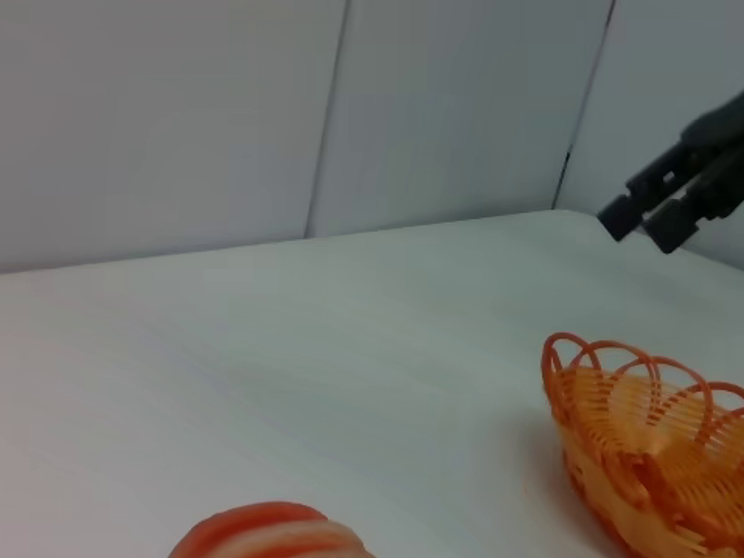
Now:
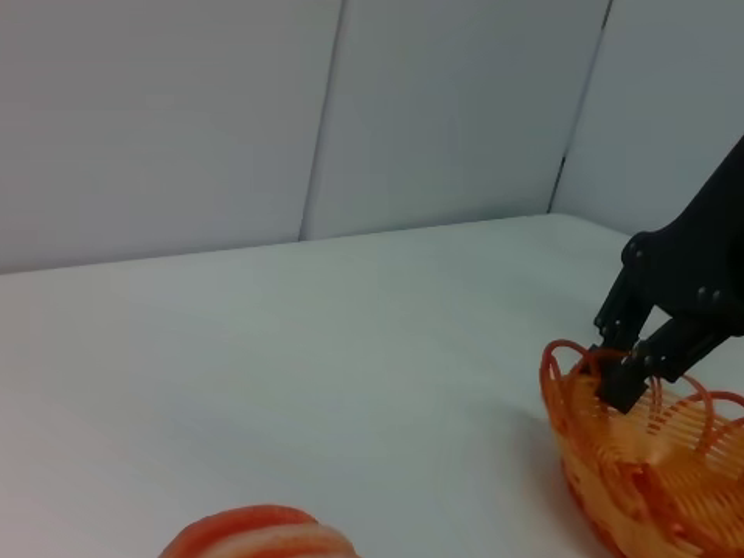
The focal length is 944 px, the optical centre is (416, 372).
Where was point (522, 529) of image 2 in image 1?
[526, 522]
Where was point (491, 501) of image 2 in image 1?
[495, 494]
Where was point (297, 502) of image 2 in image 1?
[305, 500]
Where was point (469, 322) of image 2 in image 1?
[471, 315]
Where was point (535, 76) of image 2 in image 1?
[533, 68]
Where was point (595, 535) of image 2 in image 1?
[599, 527]
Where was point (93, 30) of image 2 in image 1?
[94, 28]
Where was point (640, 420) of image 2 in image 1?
[640, 411]
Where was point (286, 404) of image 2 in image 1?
[291, 400]
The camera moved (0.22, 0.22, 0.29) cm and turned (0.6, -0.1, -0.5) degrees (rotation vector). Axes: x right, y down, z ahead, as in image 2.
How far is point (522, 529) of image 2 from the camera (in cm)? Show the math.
Same point in image 1: (526, 522)
Lens distortion: small
Corrected for the turn = (526, 522) rotated by (-0.6, 0.1, 0.5) degrees = (527, 533)
Shift in x = 527 - 522 = 5 px, too small to triangulate
Depth by eye ≈ 37.8 cm
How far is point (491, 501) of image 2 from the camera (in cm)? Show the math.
Same point in image 1: (495, 494)
Lens distortion: small
Corrected for the turn = (495, 494) rotated by (-0.6, 0.1, 0.5) degrees = (496, 505)
Shift in x = 496 - 491 = 5 px, too small to triangulate
Depth by eye ≈ 39.1 cm
